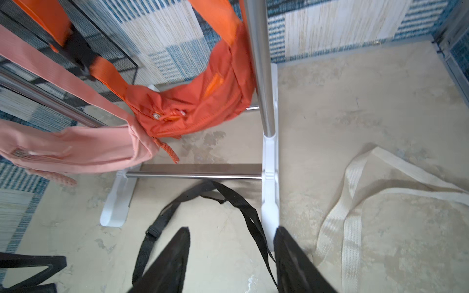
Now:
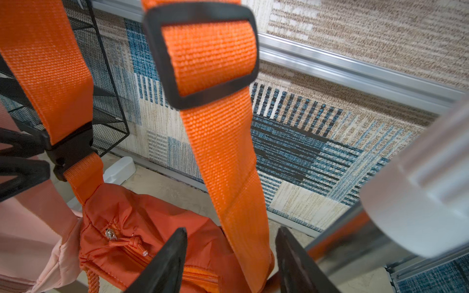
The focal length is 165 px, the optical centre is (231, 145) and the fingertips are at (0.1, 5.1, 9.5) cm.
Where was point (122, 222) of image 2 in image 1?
[159, 106]
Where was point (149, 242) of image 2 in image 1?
[183, 108]
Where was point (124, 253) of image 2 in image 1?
[172, 121]
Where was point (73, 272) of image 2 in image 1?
[153, 146]
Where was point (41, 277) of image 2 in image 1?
[136, 147]
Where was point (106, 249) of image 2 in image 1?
[160, 122]
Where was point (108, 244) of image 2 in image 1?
[159, 121]
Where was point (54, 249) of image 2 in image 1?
[129, 131]
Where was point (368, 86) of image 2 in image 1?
out of view
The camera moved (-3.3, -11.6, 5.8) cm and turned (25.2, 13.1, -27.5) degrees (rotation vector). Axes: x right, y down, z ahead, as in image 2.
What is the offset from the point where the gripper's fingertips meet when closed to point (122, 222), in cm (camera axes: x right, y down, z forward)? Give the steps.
Match in image 1: (159, 106)
Lens distortion: small, but non-square pixels can throw off triangulation
Depth ≈ 23.6 cm
Right of the camera ≈ -15.8 cm
Down from the camera ≈ 10.3 cm
Offset = (right, down, depth) - fingertips = (-15.8, 10.3, 23.6) - (0.1, 5.1, 9.5) = (-15.9, 5.2, 14.1) cm
Would the fingertips close on that exact spot? no
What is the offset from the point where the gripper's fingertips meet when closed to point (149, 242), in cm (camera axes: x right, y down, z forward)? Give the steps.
Match in image 1: (183, 108)
Lens distortion: small, but non-square pixels can throw off triangulation
Depth ≈ 23.1 cm
Right of the camera ≈ -11.5 cm
Down from the camera ≈ 12.7 cm
Offset = (right, down, depth) - fingertips = (-11.5, 12.7, 23.1) - (0.1, 5.1, 9.5) = (-11.6, 7.6, 13.6) cm
Would the fingertips close on that exact spot? no
